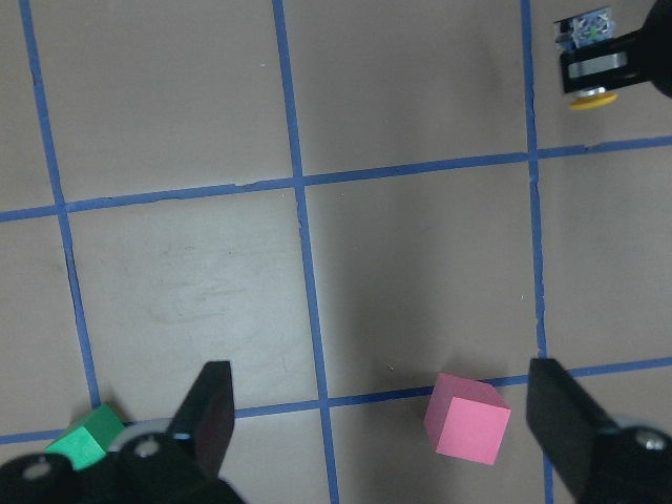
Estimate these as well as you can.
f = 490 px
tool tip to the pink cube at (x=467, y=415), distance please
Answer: 353mm.
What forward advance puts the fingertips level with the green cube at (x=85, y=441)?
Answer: 271mm.
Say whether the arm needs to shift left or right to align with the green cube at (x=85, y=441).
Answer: Left.
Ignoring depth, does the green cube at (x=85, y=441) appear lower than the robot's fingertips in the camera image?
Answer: Yes.
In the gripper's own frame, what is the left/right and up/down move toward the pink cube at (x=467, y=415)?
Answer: Right 101mm, down 182mm.
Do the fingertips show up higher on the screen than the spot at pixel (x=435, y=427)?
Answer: Yes.
